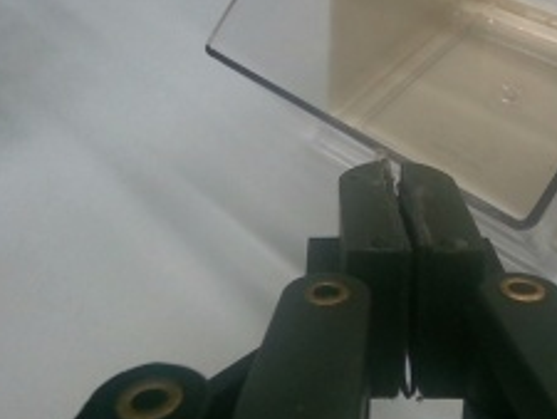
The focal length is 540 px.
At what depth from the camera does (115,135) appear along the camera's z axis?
11.50 inches

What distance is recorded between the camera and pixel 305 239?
0.227 meters

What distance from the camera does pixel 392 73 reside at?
0.269 meters

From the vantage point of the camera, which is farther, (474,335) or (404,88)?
(404,88)

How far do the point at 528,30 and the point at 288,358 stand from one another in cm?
27.4

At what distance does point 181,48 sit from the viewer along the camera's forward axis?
0.331m

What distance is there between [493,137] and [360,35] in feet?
0.256

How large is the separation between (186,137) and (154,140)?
1.7 centimetres

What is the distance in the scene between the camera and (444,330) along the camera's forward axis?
3.09 inches

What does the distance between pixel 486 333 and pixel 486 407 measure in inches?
0.47

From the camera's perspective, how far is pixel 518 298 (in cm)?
6.9

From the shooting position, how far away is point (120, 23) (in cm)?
36.0

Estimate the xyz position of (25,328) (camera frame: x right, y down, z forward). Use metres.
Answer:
(-0.099, 0.048, 0.230)

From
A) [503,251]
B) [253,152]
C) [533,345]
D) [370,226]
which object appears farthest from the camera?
[253,152]

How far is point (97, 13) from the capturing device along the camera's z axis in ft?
1.225

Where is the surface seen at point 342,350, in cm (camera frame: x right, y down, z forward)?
(0.8, 1.7, 6.3)

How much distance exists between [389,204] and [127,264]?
0.168m

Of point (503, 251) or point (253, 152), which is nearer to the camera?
point (503, 251)

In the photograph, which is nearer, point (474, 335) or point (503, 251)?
point (474, 335)

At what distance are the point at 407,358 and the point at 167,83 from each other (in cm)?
26.0

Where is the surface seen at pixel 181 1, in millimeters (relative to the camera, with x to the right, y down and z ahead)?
(-61, -136, 364)

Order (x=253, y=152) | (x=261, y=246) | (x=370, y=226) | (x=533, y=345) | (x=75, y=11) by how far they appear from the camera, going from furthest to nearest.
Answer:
(x=75, y=11), (x=253, y=152), (x=261, y=246), (x=370, y=226), (x=533, y=345)

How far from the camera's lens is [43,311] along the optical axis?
233mm
